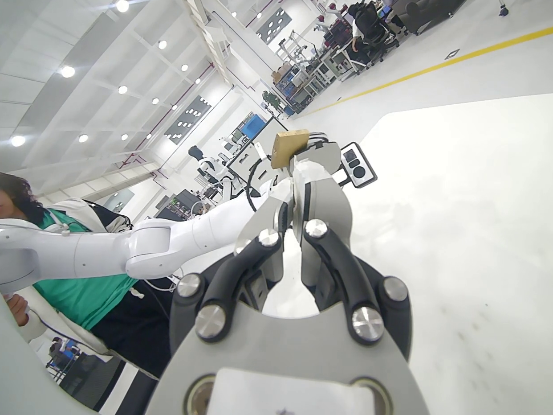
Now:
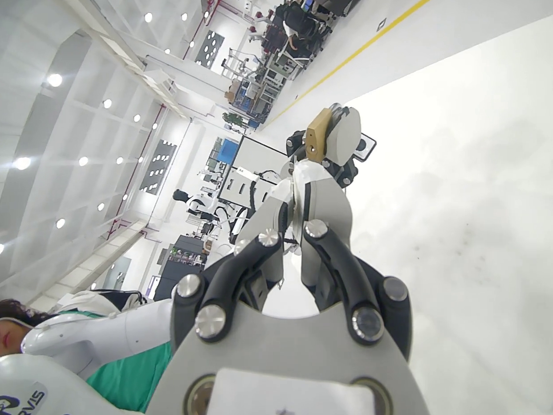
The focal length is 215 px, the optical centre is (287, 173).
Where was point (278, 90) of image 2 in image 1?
[323, 86]
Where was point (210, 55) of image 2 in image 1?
[272, 31]
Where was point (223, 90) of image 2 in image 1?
[272, 69]
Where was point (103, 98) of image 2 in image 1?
[160, 38]
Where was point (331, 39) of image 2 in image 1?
[395, 53]
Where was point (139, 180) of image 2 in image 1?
[166, 125]
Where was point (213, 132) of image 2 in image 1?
[249, 105]
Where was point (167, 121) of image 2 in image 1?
[210, 80]
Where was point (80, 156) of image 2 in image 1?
[121, 84]
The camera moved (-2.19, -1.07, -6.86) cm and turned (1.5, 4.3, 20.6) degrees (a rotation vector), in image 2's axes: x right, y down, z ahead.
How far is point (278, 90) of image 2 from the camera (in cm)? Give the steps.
In image 1: (323, 86)
Lens distortion: small
With the camera's turn undone = (323, 86) rotated by (-1.5, -4.3, -20.6) degrees = (275, 89)
Disparity in x = 275 - 278 = -3 px, too small to triangulate
Estimated depth ~ 592.9 cm
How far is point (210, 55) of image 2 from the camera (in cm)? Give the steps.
In image 1: (272, 31)
Lens distortion: small
With the camera's turn undone = (272, 31) rotated by (-1.5, -4.3, -20.6) degrees = (208, 54)
Disparity in x = 208 - 210 = -2 px, too small to triangulate
Estimated depth ~ 629.0 cm
